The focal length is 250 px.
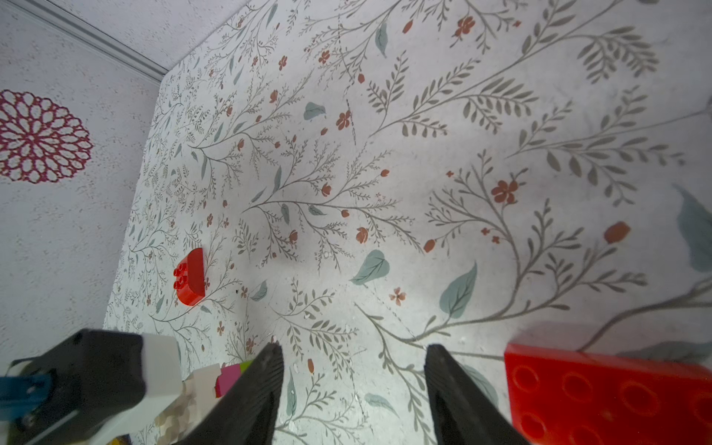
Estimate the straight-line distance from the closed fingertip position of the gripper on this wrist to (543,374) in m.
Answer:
0.078

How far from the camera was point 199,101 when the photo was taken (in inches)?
17.47

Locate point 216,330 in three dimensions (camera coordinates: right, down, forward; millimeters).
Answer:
(-158, 122, 287)

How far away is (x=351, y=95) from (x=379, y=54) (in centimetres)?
3.8

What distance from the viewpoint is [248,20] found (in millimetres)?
382

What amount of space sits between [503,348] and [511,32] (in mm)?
173

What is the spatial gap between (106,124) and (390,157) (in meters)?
0.773

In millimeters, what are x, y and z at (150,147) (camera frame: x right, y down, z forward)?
(-467, -150, 573)

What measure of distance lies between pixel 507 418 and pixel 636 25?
190 millimetres

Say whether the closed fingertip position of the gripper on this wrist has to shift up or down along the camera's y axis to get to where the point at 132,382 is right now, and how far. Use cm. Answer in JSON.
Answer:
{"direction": "down", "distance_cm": 1.9}

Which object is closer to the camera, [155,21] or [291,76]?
[291,76]

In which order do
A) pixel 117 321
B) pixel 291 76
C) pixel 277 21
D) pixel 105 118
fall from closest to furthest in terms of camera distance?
pixel 291 76 → pixel 277 21 → pixel 117 321 → pixel 105 118

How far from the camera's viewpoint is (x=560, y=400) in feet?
0.318

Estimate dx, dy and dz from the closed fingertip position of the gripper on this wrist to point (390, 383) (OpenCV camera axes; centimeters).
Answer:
(2.4, 4.8, 6.4)

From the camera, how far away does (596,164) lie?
0.120 meters

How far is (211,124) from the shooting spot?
0.396m

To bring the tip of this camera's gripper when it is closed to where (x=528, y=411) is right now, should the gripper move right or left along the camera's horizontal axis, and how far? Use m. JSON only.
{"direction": "right", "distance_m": 0.071}

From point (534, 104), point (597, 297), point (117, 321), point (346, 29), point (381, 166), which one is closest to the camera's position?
point (597, 297)

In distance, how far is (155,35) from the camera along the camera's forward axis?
1.827 ft

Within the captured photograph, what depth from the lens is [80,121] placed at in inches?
22.56

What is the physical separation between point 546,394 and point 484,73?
0.535ft

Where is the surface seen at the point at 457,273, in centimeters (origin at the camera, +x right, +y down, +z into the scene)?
(6.2, 3.1, 14.8)

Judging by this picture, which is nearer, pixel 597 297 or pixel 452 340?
pixel 597 297

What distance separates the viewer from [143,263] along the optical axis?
468 mm

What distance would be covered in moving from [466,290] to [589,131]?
0.318 ft

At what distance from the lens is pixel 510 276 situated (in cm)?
13.2

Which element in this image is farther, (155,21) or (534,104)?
(155,21)
